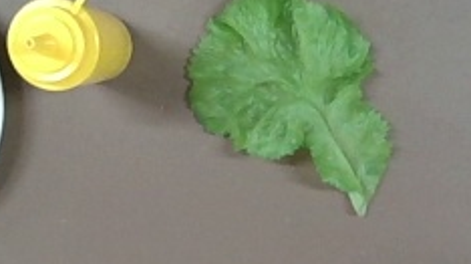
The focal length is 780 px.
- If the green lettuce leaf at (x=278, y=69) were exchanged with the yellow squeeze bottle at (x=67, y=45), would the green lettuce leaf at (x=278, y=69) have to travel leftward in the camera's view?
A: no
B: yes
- B
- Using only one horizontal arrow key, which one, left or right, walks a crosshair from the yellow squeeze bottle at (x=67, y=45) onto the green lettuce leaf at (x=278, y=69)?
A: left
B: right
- B
